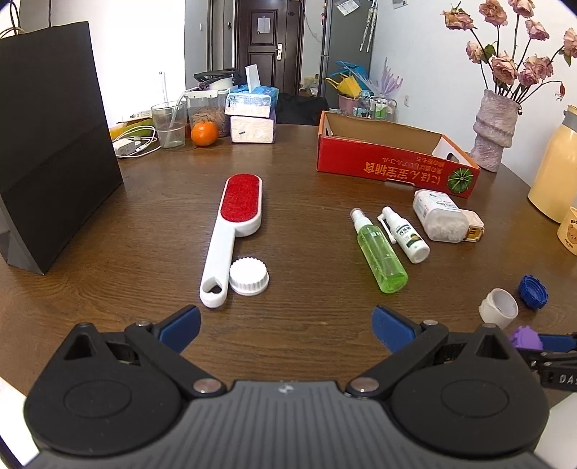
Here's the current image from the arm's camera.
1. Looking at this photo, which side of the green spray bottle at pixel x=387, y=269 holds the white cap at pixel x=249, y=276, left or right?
left
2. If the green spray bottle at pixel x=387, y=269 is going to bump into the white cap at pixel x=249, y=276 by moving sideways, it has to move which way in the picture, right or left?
left
